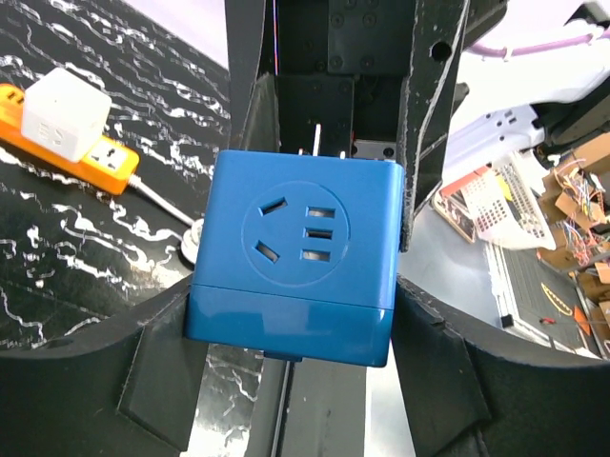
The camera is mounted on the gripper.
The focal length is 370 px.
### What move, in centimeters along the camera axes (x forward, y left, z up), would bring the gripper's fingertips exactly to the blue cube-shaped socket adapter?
(-4.2, 0.1, 0.7)

